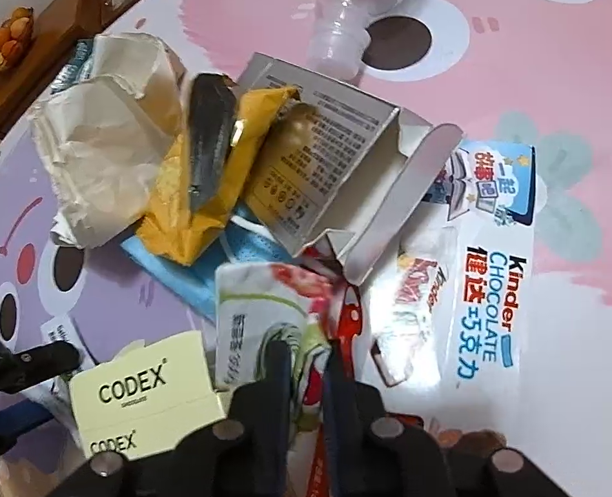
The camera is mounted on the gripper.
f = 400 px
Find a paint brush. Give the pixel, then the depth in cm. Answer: No paint brush in view, so I can't say.
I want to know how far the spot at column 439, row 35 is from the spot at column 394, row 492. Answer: The distance is about 19.5 centimeters.
